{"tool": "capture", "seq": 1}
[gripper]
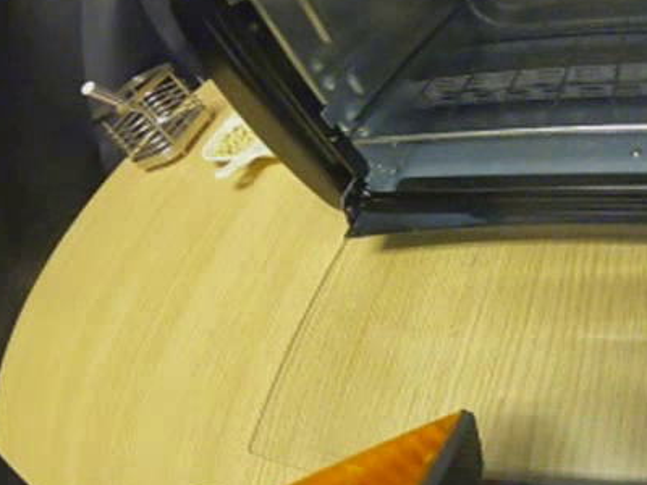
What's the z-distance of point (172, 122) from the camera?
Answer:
About 59.4 cm
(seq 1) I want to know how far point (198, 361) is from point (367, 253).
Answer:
About 14.8 cm
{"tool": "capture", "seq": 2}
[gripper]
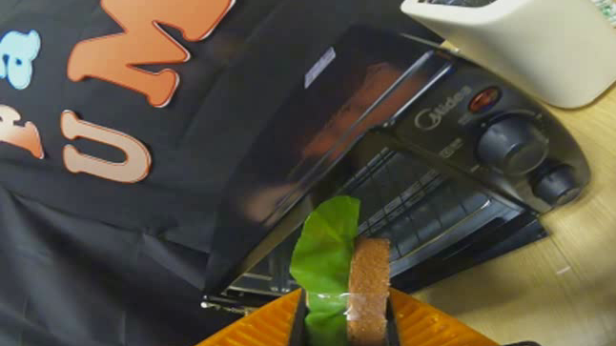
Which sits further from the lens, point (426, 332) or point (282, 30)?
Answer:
Point (282, 30)
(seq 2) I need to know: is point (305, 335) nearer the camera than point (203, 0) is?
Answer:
Yes
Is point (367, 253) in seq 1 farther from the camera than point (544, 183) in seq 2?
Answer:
Yes
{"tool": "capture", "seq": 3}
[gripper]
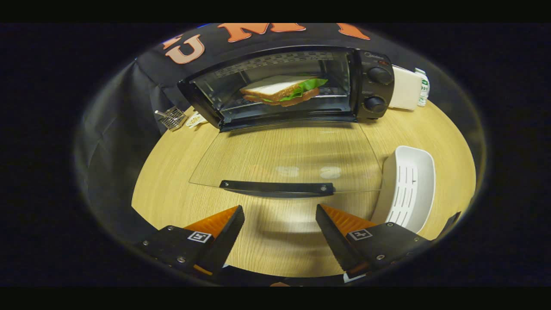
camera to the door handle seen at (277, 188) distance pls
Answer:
About 18.8 cm
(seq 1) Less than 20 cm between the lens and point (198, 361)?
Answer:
No
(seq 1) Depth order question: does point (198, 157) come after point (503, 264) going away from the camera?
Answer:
Yes
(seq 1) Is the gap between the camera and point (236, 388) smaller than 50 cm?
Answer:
Yes
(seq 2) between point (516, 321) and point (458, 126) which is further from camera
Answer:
Point (516, 321)
